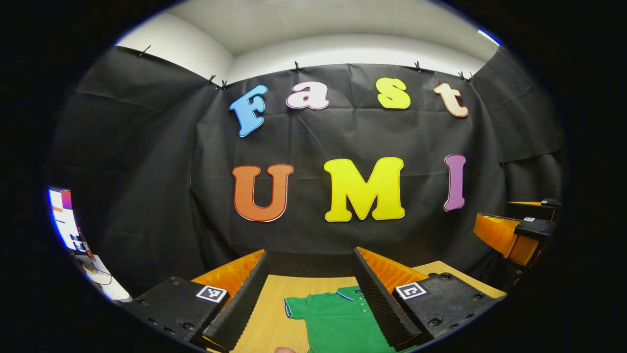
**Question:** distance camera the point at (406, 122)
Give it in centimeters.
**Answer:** 63.5 cm

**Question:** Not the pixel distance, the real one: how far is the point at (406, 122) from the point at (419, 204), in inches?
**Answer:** 17.8 in

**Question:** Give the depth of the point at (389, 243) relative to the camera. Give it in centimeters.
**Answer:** 55.5 cm

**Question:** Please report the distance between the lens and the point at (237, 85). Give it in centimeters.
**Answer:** 74.5 cm

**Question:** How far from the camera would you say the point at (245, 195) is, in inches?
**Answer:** 26.8 in

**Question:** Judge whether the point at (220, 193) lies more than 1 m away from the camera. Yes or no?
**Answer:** no

